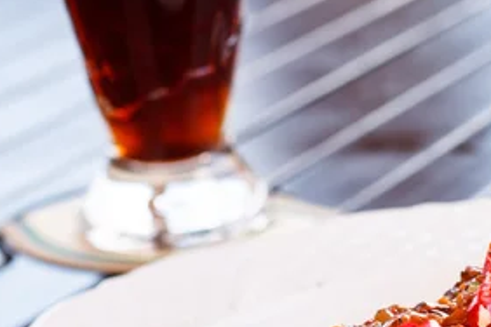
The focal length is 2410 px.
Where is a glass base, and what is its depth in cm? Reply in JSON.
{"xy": [173, 204], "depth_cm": 89.3}
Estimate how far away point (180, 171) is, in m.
0.896
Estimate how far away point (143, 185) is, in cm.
89.5
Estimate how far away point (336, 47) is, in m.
1.143
